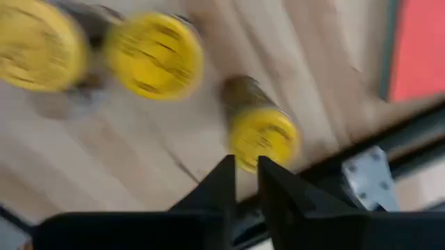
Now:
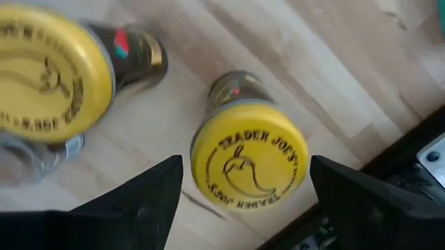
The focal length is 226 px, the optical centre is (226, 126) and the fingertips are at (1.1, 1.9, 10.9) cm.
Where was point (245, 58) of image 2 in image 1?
[255, 68]
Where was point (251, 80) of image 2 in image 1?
[260, 88]
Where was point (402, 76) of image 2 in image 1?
[350, 112]
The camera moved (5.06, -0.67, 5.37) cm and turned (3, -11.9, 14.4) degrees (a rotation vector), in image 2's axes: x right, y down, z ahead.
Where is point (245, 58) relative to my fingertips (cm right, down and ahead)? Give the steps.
Same point in image 1: (255, 68)
Lens distortion: small
Corrected for the turn = (255, 68) rotated by (-3, 11.9, -14.4) degrees = (289, 67)
Shift in x = 289 - 245 = 44 px
Pixels from centre = 289 - 226 = 63 px
Depth = (focal length * move right - pixels from centre * move ahead) / shift = (226 * 5.06 - 63 * 5.37) / 44 = (1143.56 - 338.31) / 44 = 805.25 / 44 = 18.3 cm
Right of the camera = (x - centre x) * depth / focal length = (245 - 226) * 18.3 / 226 = 1.5 cm
Down from the camera = (y - centre y) * depth / focal length = (58 - 126) * 18.3 / 226 = -5.5 cm
From the fingertips = (right, down, depth) - fingertips = (1.5, -5.5, 18.3) - (1.1, 1.9, 10.9) = (0.4, -7.4, 7.4) cm
Between the fingers? no
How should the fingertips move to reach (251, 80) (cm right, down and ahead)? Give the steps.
Same point in image 1: (260, 88)
Lens distortion: small
Corrected for the turn = (260, 88) rotated by (-3, 11.9, -14.4) degrees = (299, 85)
Shift in x = 299 - 251 = 48 px
Pixels from centre = 299 - 226 = 73 px
Depth = (focal length * move right - pixels from centre * move ahead) / shift = (226 * 5.06 - 73 * 5.37) / 48 = (1143.56 - 392.01) / 48 = 751.55 / 48 = 15.7 cm
Right of the camera = (x - centre x) * depth / focal length = (251 - 226) * 15.7 / 226 = 1.7 cm
Down from the camera = (y - centre y) * depth / focal length = (80 - 126) * 15.7 / 226 = -3.2 cm
From the fingertips = (right, down, depth) - fingertips = (1.7, -3.2, 15.7) - (1.1, 1.9, 10.9) = (0.6, -5.1, 4.8) cm
Between the fingers? no
